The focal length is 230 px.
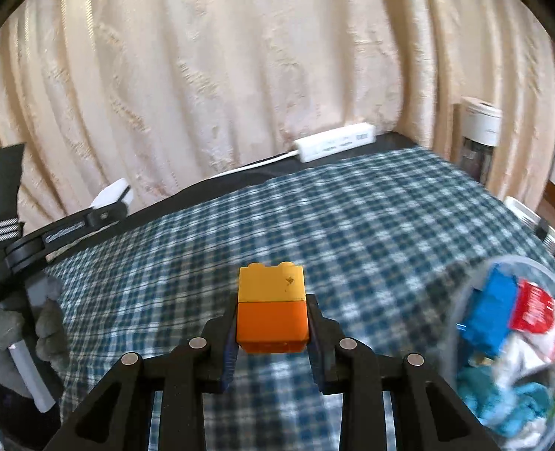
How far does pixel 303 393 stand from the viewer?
0.507 ft

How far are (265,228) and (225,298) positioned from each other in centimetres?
12.0

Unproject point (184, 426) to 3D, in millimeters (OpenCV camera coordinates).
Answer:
(-22, 47, 35)

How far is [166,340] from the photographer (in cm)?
21.8

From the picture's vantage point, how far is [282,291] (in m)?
0.10

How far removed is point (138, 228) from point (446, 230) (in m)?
0.56

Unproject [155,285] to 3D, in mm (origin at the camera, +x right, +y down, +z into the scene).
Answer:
(-177, 86, 291)

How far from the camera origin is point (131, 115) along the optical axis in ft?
1.13

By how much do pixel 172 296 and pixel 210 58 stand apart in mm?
395

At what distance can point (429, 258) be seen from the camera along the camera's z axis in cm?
22.0

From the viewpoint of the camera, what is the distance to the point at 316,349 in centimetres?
7.2

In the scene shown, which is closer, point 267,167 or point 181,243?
point 181,243

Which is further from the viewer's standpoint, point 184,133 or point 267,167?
point 267,167

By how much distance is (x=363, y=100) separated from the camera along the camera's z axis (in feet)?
1.38

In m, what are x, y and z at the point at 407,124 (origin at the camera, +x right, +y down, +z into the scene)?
(0.312, -0.247, 0.451)

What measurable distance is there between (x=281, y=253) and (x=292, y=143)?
0.940ft

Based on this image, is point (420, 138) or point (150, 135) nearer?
point (150, 135)

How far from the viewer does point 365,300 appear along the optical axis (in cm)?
20.9

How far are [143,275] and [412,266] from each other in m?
0.38

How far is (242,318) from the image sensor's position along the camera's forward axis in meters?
0.09

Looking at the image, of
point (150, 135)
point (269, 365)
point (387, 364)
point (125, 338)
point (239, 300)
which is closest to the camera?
point (387, 364)

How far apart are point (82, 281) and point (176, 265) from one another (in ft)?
0.90

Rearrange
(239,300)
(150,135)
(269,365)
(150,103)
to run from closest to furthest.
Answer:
1. (239,300)
2. (269,365)
3. (150,103)
4. (150,135)
